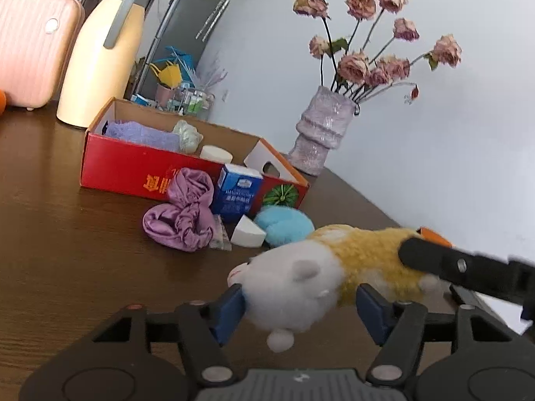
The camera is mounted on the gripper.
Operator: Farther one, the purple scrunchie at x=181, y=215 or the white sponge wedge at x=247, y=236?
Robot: Farther: the white sponge wedge
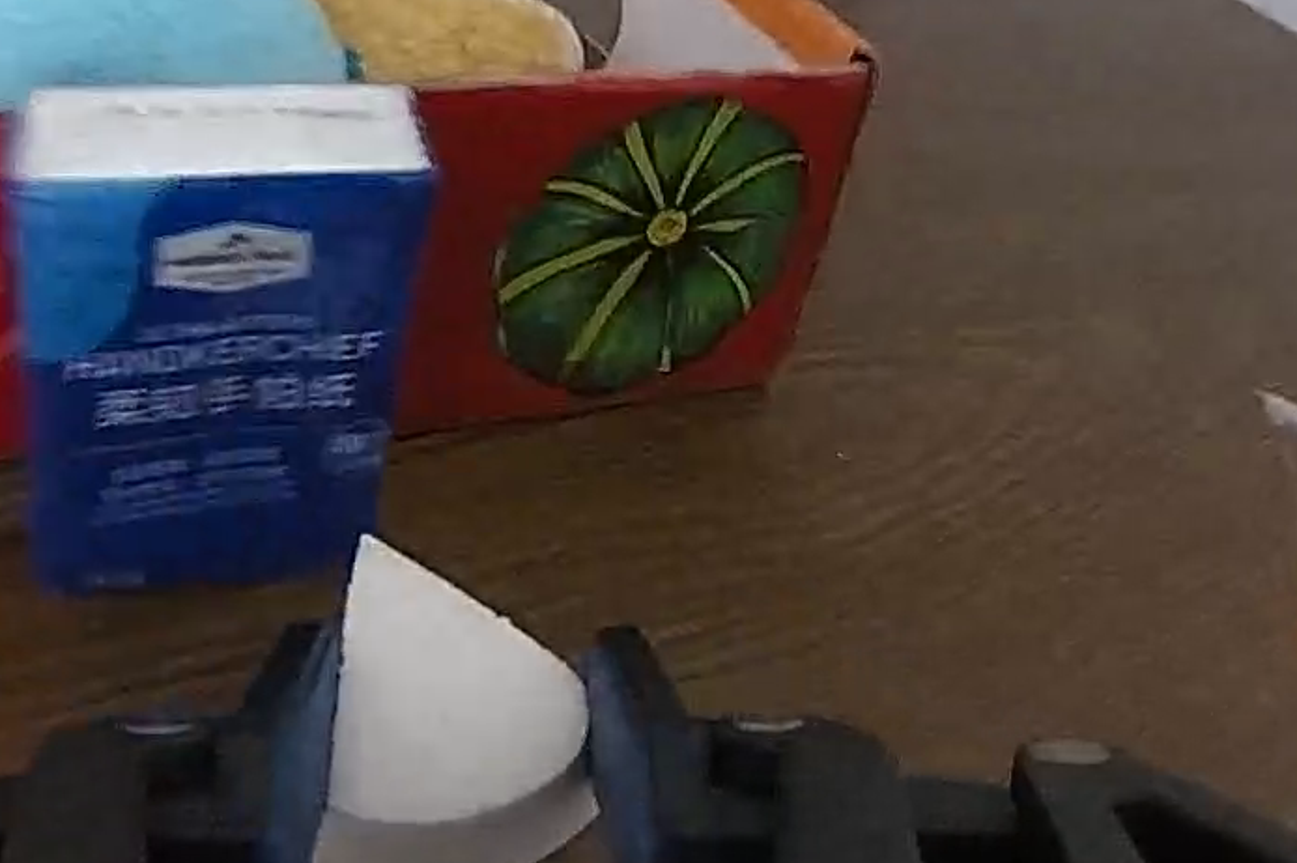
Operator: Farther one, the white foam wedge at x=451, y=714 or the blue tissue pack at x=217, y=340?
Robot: Farther: the blue tissue pack
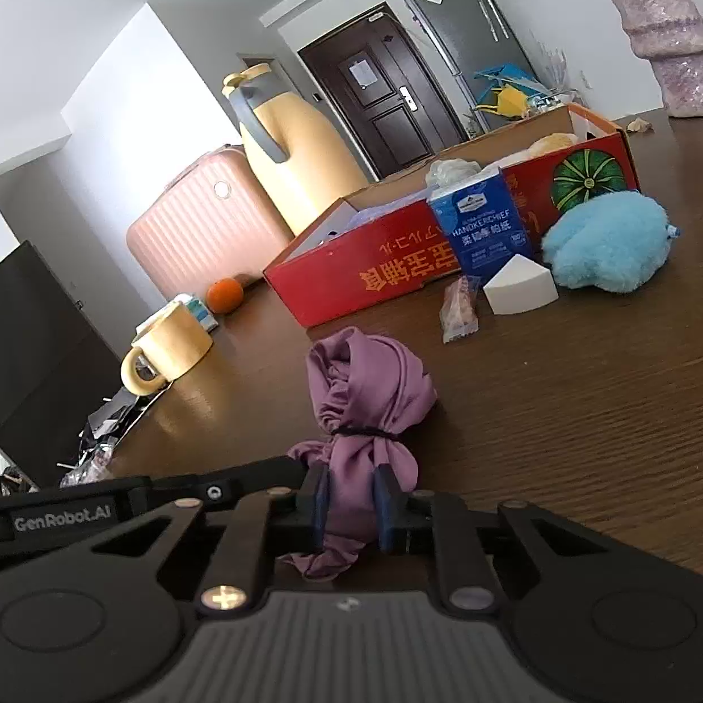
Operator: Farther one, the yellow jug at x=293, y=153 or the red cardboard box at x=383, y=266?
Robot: Farther: the yellow jug
